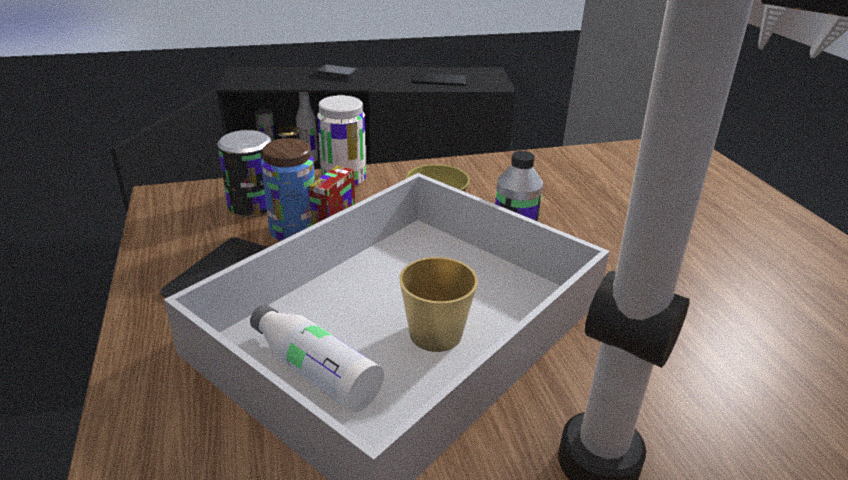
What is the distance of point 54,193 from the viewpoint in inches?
114.26

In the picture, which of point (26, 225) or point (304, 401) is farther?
point (26, 225)

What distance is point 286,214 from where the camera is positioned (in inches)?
33.83

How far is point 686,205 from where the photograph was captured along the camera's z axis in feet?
1.33

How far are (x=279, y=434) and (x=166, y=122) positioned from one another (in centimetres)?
124.1

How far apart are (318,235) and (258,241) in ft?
0.47

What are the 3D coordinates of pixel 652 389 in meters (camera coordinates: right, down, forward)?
(0.240, 0.157, 0.672)

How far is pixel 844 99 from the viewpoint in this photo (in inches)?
168.54

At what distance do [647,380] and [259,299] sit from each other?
447mm

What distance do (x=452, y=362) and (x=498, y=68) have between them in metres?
1.53

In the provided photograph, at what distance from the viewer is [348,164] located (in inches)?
39.55

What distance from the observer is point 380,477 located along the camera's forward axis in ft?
1.70

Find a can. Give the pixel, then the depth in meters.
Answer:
[243,172], 0.903 meters

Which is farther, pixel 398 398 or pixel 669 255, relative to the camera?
pixel 398 398

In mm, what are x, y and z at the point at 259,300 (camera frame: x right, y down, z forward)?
(-194, 71, 755)

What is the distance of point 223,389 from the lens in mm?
648

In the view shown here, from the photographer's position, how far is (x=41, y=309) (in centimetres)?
221.0

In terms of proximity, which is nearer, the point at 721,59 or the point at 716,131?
the point at 721,59

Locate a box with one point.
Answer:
[332, 193]
